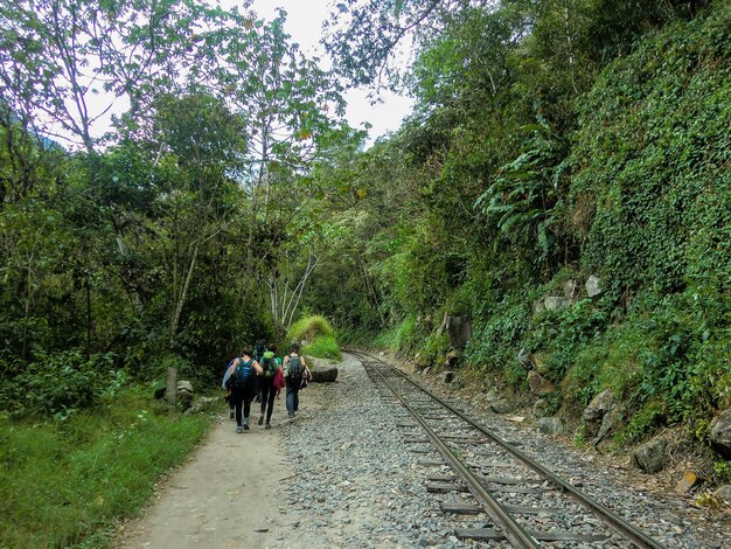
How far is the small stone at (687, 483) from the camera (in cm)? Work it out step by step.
Opposite edges: (695, 471), (680, 493)
True size ≈ 29.7 cm
Apparent size = sqrt((695 - 680)^2 + (493 - 471)^2) = 27 px
Focal length ≈ 440 px
Distance = focal length * true size / apparent size = 440 * 29.7 / 27 = 484.0 cm
